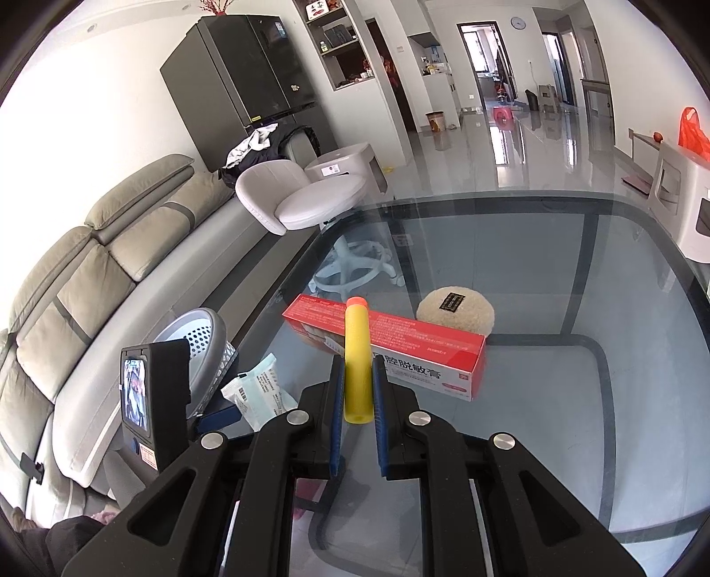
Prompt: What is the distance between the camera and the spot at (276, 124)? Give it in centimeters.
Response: That's 111.3 cm.

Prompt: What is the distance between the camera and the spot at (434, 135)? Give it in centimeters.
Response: That's 307.8 cm.

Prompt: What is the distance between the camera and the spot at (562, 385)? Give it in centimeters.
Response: That's 18.2 cm.

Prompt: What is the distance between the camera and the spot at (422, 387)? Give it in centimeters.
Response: That's 23.1 cm.

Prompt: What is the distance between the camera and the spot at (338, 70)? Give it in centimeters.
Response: That's 179.0 cm.

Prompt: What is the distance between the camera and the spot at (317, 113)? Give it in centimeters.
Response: That's 183.3 cm.

